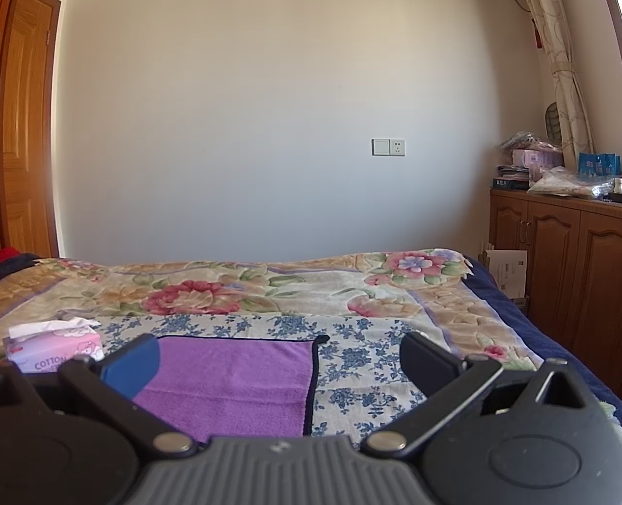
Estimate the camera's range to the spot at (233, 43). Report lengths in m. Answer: 1.665 meters
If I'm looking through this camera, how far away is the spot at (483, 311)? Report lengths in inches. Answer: 29.1 inches
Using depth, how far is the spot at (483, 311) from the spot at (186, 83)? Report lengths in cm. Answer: 176.0 centimeters
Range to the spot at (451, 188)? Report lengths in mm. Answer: 1827 millimeters
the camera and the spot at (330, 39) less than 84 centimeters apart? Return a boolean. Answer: False
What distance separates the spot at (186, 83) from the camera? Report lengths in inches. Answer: 67.3 inches
